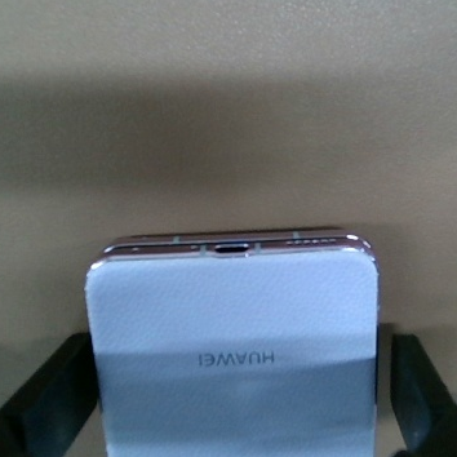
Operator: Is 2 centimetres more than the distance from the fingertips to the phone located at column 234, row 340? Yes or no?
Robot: no
